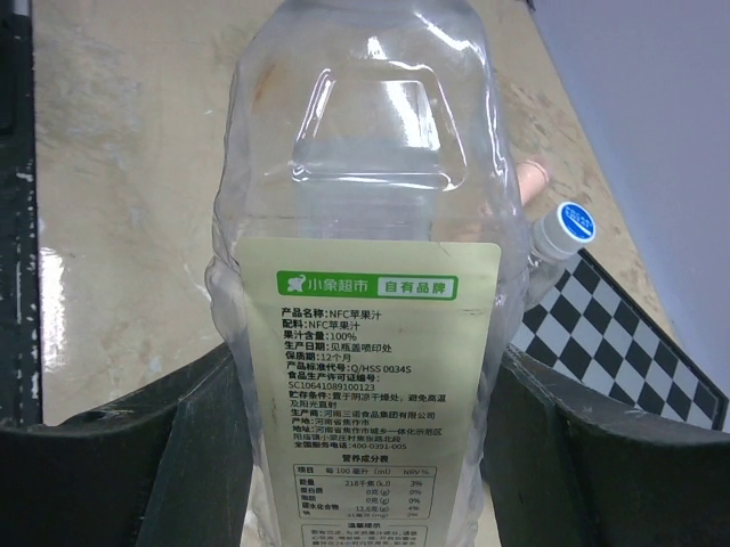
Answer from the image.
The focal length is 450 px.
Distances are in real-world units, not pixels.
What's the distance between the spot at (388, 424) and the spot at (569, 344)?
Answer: Close to 43 centimetres.
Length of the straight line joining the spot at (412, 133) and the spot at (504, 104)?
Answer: 61 centimetres
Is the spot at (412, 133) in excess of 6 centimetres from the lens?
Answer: yes
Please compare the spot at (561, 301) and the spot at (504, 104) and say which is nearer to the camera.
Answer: The nearer one is the spot at (561, 301).
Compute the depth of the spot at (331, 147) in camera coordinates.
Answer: Around 10 centimetres.
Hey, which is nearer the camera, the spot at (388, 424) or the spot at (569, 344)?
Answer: The spot at (388, 424) is closer.
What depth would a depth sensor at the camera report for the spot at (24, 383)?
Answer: Roughly 30 centimetres from the viewpoint.
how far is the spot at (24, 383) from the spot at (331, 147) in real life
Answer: Looks like 33 centimetres.
